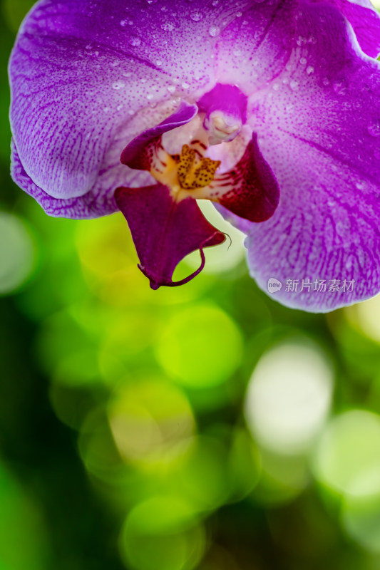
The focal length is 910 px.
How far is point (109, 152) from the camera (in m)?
0.213
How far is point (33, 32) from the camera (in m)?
0.186
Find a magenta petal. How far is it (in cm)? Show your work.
Pixel: (165, 231)
Endpoints: (132, 188), (196, 273)
Apparent size = √((196 - 132)² + (273 - 188)²) = 106 px
True size ≈ 2.3 cm
Depth = focal length · true size / apparent size = 910 · 2.3 / 106 = 19.7 cm
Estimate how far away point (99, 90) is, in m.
0.201
